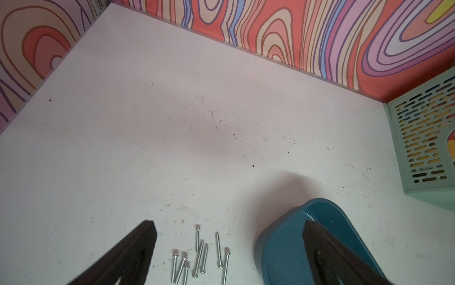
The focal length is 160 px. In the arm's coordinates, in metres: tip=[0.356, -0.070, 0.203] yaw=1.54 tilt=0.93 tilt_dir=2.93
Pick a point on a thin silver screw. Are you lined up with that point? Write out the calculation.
Thin silver screw: at (204, 258)
Spot straight below the gripper: (201, 223)
Error right in the image ≈ 0.007 m
Error up in the image ≈ -0.046 m
Image right, in the arm's axes = (cos(yaw), sin(yaw)) = (cos(1.54), sin(1.54)) = (0.031, 1.000)
Image up, in the arm's axes = (-sin(yaw), cos(yaw)) = (-1.000, 0.031)
Move = error right × image right + error up × image up = 0.007 × (0.031, 1.000) + (-0.046) × (-1.000, 0.031) = (0.046, 0.006) m
Goal = tip + move = (0.356, -0.070) + (0.046, 0.006) = (0.402, -0.064) m
Distance to move = √(0.046² + 0.006²) = 0.046 m
Lined up (within 0.02 m)? 0.046 ≥ 0.02, so no
